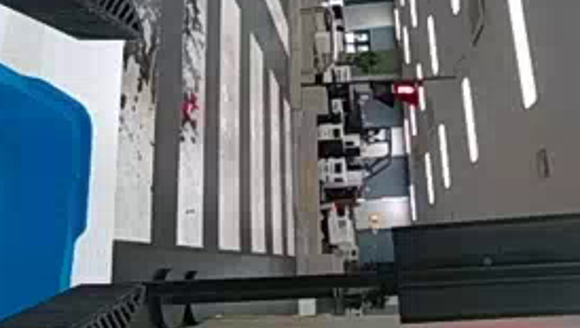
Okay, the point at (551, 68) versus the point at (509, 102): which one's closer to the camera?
the point at (551, 68)

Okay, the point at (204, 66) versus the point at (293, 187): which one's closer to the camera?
the point at (204, 66)

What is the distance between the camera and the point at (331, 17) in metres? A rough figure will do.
It's roughly 7.4 meters from the lens.

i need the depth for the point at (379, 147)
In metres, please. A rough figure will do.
About 7.4 meters from the camera.

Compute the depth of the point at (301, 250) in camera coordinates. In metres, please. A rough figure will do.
6.7 meters from the camera.

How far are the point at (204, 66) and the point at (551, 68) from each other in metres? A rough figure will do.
About 2.8 meters.

